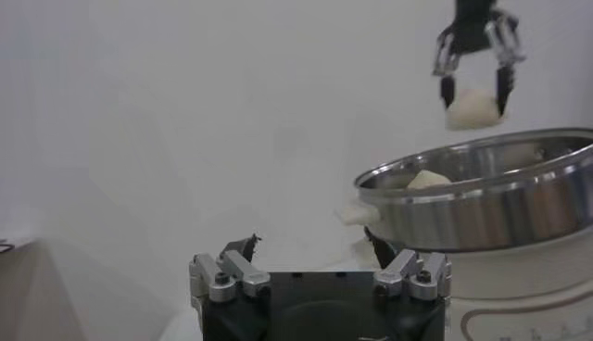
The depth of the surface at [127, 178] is 63.3 centimeters.
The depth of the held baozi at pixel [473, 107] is 38.7 centimeters.
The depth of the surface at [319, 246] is 71.2 centimeters.
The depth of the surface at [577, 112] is 73.9 centimeters.
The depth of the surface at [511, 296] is 28.5 centimeters.
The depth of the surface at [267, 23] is 64.0 centimeters.
